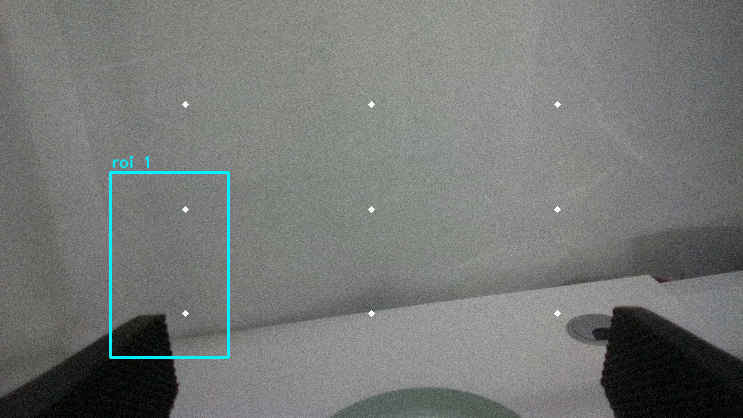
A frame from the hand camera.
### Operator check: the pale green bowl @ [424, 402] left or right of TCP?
Right!

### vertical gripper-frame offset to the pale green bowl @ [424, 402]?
Target offset 221 mm down.

